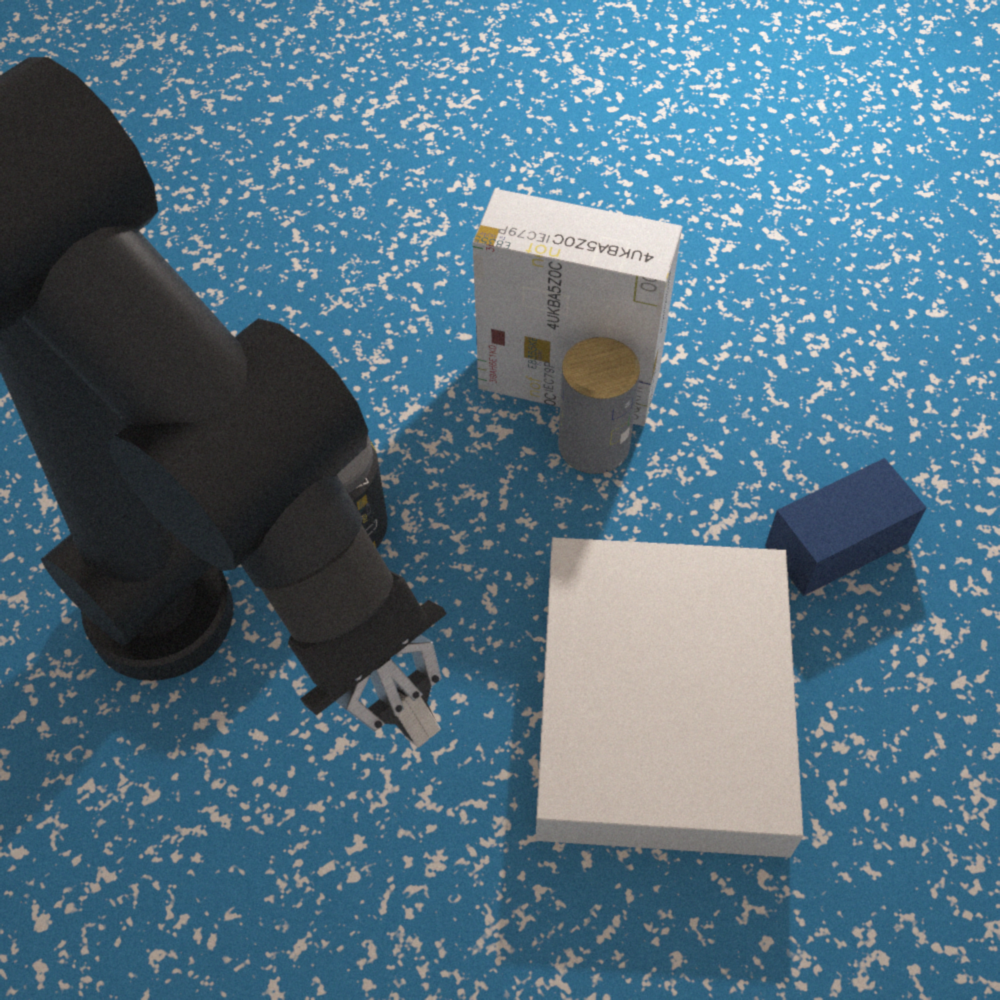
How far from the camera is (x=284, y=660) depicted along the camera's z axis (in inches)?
41.29

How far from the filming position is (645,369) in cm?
110.4

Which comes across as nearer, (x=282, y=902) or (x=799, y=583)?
(x=282, y=902)

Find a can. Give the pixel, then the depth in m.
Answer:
(597, 404), 1.053 m

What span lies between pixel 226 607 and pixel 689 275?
57.6 centimetres

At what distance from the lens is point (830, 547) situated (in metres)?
1.034

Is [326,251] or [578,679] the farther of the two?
[326,251]

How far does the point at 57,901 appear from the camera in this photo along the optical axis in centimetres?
94.4

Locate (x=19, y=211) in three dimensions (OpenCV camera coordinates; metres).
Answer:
(-0.212, -0.127, 0.553)

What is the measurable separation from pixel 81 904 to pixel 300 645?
388 millimetres

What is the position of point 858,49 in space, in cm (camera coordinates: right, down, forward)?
(41.8, -52.6, 146.1)

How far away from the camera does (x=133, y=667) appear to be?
3.331 ft

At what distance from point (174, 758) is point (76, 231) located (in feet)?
1.789

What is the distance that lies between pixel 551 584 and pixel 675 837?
22.3 centimetres

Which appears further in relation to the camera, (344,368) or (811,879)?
(344,368)

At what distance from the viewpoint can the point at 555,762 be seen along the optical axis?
0.943m

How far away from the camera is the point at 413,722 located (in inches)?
29.10

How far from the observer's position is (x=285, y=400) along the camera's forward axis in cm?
63.5
